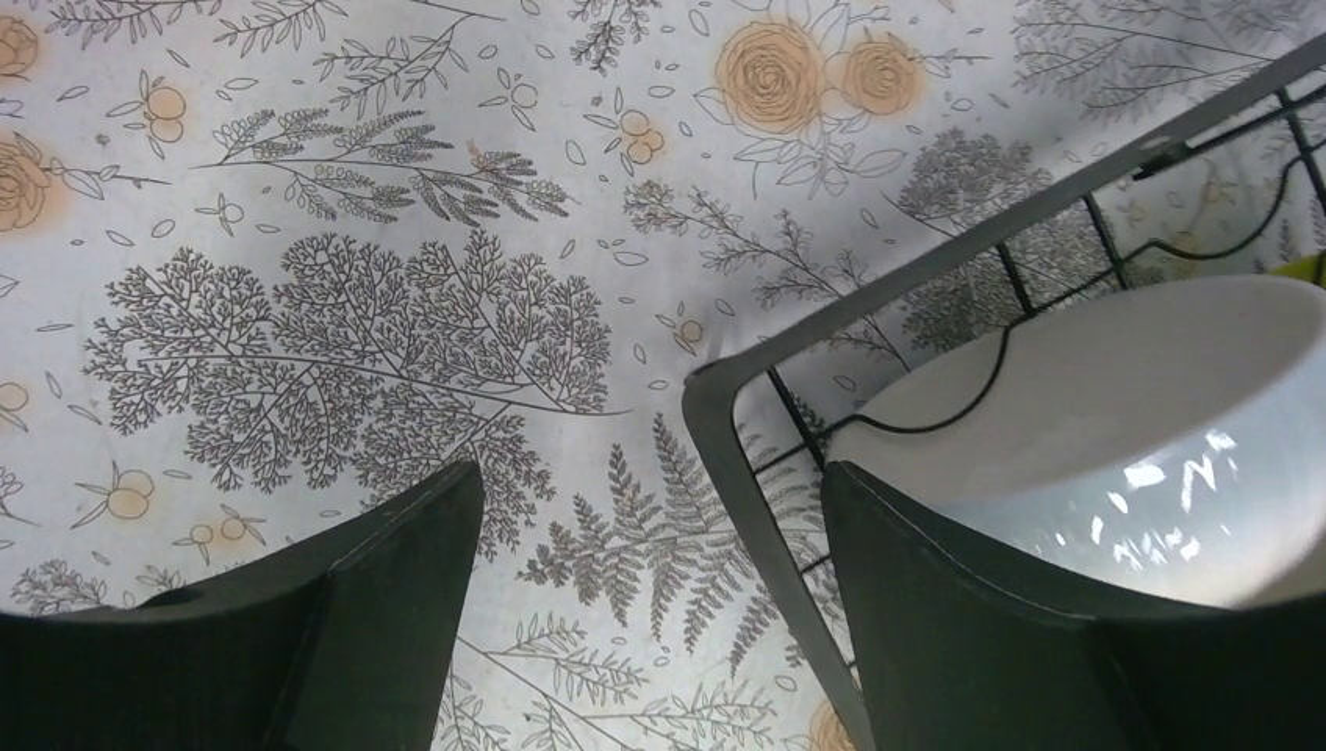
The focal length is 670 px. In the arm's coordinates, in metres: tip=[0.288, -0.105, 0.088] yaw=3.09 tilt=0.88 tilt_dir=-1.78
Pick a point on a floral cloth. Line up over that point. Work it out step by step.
Floral cloth: pixel (397, 226)
Going straight down, the gripper lands at: (614, 437)
Gap right in the picture: about -0.071 m
Gap up in the picture: about 0.068 m
Picture right, in the arm's axes = (cos(yaw), sin(yaw)) = (cos(3.09), sin(3.09)) = (-0.999, 0.052)
Picture up, in the arm's axes = (-sin(yaw), cos(yaw)) = (-0.052, -0.999)
Move = gap right * picture right + gap up * picture up = -0.071 * (-0.999, 0.052) + 0.068 * (-0.052, -0.999) = (0.067, -0.072) m
Goal = tip + move = (0.288, -0.105) + (0.067, -0.072) = (0.355, -0.177) m
Length of the move = sqrt(0.067^2 + (-0.072)^2) = 0.098 m
Already lined up (within 0.02 m)? 0.098 >= 0.02, so no
